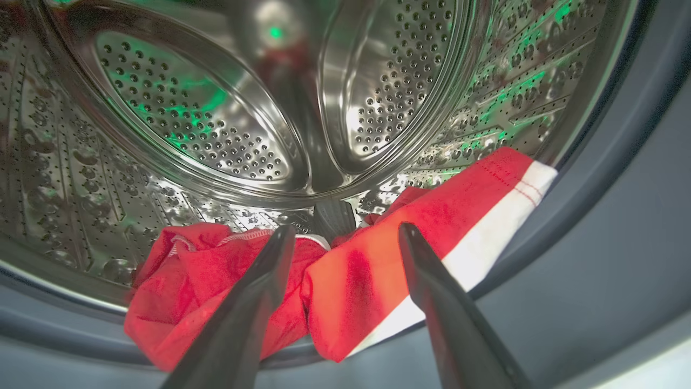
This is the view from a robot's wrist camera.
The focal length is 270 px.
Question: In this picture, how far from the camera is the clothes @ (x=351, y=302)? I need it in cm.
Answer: Somewhere near 13.6 centimetres.

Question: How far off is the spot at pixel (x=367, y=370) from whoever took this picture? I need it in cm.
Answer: It's 14.6 centimetres away.

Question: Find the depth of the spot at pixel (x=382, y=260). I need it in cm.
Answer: Roughly 13.9 centimetres from the viewpoint.

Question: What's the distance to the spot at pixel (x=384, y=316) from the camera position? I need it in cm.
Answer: About 13.3 centimetres from the camera.

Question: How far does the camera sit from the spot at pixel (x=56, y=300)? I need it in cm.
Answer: Roughly 14.2 centimetres from the viewpoint.

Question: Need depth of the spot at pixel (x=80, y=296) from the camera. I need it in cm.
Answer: 15.2 centimetres, roughly.

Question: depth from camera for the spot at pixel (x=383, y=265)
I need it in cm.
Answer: 13.8 centimetres, roughly.

